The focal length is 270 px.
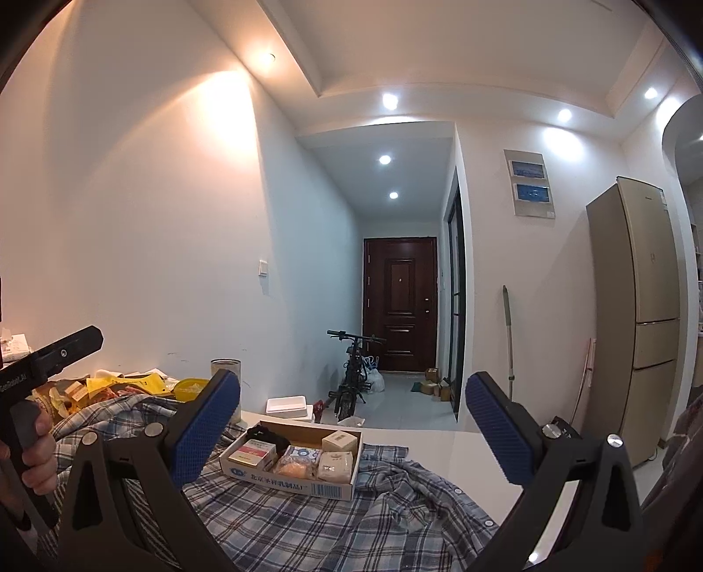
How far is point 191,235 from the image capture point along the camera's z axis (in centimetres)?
100.3

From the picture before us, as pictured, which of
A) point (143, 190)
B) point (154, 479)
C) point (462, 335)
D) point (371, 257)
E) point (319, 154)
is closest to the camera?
point (154, 479)

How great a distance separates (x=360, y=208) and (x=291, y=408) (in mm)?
3056

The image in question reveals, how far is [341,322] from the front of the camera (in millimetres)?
3306

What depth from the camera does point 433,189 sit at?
2.960 metres

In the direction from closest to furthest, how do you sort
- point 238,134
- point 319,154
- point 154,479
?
point 154,479
point 238,134
point 319,154

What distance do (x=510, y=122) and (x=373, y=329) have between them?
355.3 centimetres

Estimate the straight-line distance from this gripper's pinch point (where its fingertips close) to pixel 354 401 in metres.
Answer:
2.123

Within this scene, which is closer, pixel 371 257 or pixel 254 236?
pixel 254 236

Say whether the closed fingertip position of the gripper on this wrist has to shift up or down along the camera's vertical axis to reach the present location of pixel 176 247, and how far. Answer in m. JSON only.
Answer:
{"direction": "up", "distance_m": 0.226}

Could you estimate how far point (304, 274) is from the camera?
2.212 m

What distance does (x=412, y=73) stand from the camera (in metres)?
1.307

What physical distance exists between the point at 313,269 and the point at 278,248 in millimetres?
643

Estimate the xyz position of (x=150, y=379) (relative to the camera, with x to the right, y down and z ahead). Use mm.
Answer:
(-579, 249, 597)

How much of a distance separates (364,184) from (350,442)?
2.953 m

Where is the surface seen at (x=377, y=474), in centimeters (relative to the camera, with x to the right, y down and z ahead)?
(4.8, 32.2, 40.5)

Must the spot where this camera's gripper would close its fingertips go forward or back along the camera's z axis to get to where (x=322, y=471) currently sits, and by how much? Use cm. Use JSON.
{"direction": "forward", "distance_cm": 23.8}

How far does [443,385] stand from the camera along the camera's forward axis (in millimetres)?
2917

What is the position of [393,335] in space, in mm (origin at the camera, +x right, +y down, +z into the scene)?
(697, 674, 4285)

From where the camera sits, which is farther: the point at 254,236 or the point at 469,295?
the point at 469,295

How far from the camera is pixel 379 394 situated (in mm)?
3178

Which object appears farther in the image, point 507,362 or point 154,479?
point 507,362

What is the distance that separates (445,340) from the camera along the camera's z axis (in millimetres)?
3408

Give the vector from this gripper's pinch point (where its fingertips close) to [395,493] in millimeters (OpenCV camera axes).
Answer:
(69, 276, 206)

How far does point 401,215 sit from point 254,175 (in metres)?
2.976

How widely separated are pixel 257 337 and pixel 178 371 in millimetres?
636

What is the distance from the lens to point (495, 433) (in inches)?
3.06
